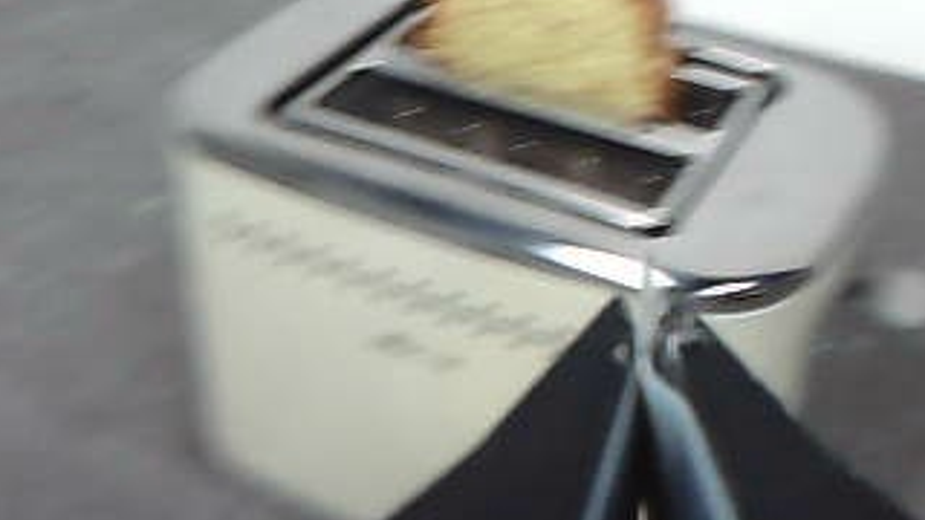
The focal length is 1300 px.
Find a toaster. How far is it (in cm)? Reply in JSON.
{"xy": [403, 232], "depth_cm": 42.3}
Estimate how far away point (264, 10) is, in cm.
89.4
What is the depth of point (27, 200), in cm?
70.1
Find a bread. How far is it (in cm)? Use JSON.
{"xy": [550, 21], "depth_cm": 48.7}
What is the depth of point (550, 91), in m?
0.484
